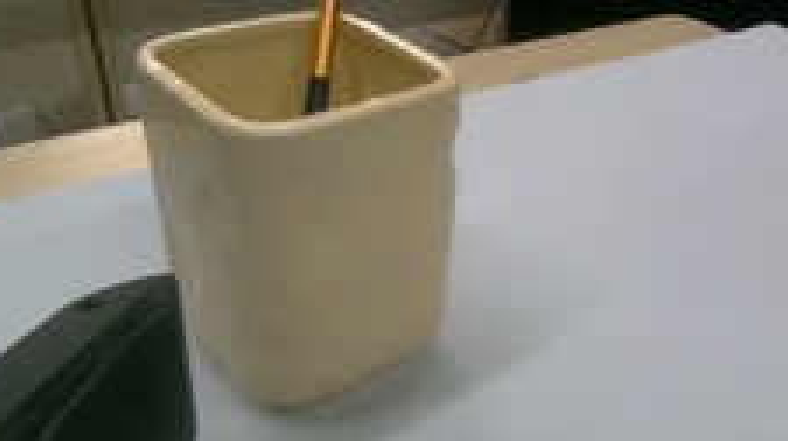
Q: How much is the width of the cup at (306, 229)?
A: About 111 millimeters across.
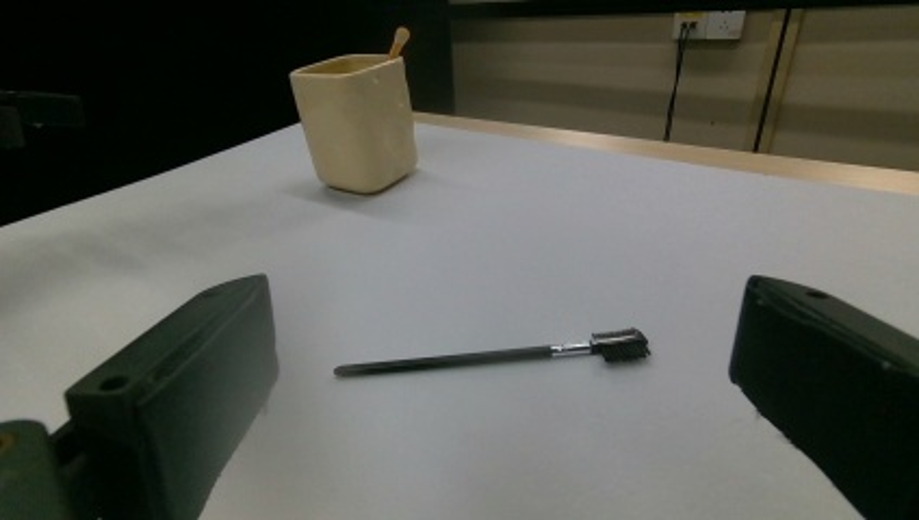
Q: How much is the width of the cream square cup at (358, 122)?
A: About 97 millimeters across.
